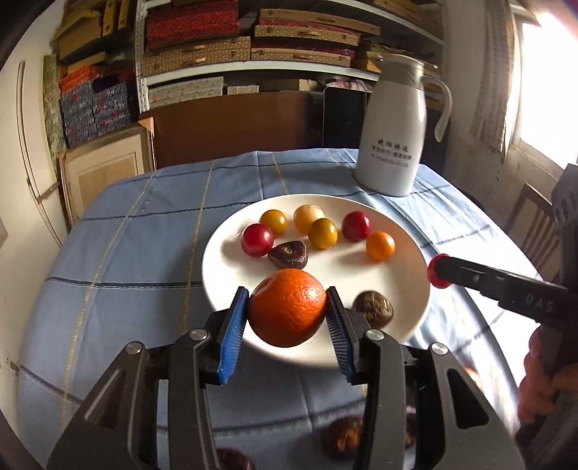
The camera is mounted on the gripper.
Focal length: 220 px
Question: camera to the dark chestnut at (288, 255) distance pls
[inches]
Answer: Roughly 9.6 inches from the viewpoint.

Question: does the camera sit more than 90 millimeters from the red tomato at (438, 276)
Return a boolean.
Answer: True

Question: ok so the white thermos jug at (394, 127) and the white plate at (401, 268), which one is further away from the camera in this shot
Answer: The white thermos jug lies farther out.

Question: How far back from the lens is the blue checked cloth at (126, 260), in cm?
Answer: Estimated at 25.9 centimeters.

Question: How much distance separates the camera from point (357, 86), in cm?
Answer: I'd estimate 100.0 centimeters.

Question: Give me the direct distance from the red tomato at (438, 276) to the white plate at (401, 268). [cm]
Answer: That's roughly 11.0 centimeters.

